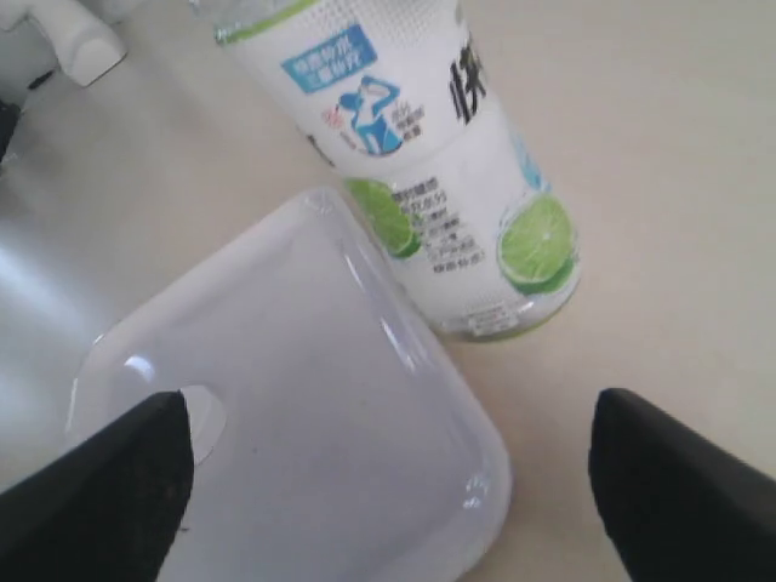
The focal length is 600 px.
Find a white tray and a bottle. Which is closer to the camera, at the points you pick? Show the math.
White tray: at (357, 467), depth ≈ 22.4 cm
Bottle: at (381, 79), depth ≈ 15.3 cm
Comparison: 15.3 < 22.4
Closer to the camera: bottle
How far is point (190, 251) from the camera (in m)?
0.409
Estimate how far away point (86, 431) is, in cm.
32.9
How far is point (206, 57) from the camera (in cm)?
72.3
